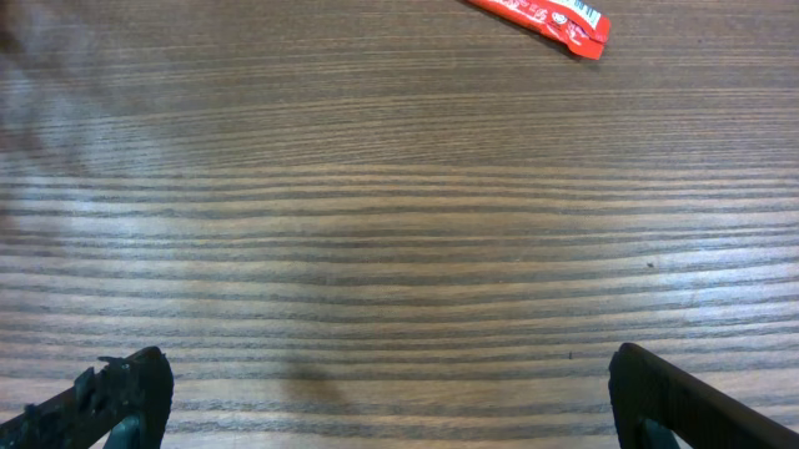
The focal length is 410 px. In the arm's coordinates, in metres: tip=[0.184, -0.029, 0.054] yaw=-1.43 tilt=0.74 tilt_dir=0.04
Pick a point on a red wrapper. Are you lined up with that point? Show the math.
Red wrapper: at (564, 19)
Spot straight below the gripper: (382, 357)
Offset right in the picture ~ 0.088 m
Offset up in the picture ~ 0.165 m
Picture right, in the arm's axes = (cos(yaw), sin(yaw)) = (cos(-1.43), sin(-1.43)) = (0.140, -0.990)
Picture up, in the arm's axes = (-sin(yaw), cos(yaw)) = (0.990, 0.140)
Move = offset right * picture right + offset up * picture up = 0.088 * (0.140, -0.990) + 0.165 * (0.990, 0.140) = (0.176, -0.064) m
New position = tip + move = (0.184, -0.029) + (0.176, -0.064) = (0.360, -0.093) m
Length of the move = sqrt(0.176**2 + (-0.064)**2) = 0.187 m
Lined up (within 0.02 m)? 0.187 >= 0.02, so no
